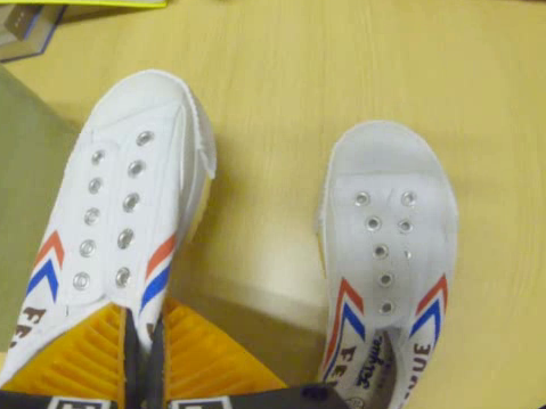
<question>How far off is the spot at (205, 379) from whoever took this picture (m)? Just the number.</question>
<answer>0.097</answer>
<question>How far off is the spot at (10, 99) from whoever took this picture (m)? Just the number.</question>
<answer>0.209</answer>
<question>How far off is the spot at (11, 206) from whoever took this picture (m)? Just the number.</question>
<answer>0.234</answer>
<question>How far off is the spot at (261, 121) from whoever took this picture (m)? Just the number.</question>
<answer>0.300</answer>
<question>How far off is the spot at (324, 26) from whoever took this picture (m)? Just the number.</question>
<answer>0.323</answer>
<question>How far off is the spot at (268, 352) from whoever took this picture (m)? Just the number.</question>
<answer>0.235</answer>
